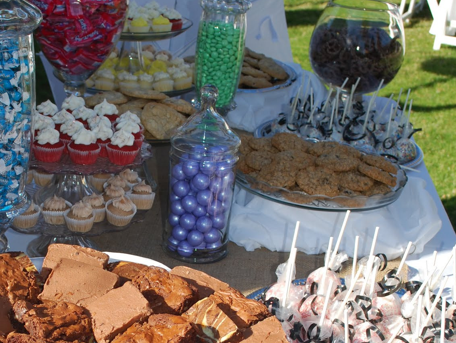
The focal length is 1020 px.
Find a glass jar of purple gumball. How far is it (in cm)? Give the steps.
Pixel: (200, 184)
Edge pixels: (193, 261), (211, 85)
Size in pixels = √((211 - 193)² + (261 - 85)²) = 177 px
Physical size ≈ 25.8 cm
Depth = focal length · physical size / size in pixels = 1020 · 25.8 / 177 = 148.7 cm
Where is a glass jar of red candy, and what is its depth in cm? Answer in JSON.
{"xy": [77, 13], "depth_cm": 165.8}
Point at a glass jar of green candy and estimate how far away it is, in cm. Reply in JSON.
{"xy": [222, 40], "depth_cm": 183.1}
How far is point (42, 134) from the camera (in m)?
1.450
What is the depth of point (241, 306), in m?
1.217
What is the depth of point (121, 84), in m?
1.902
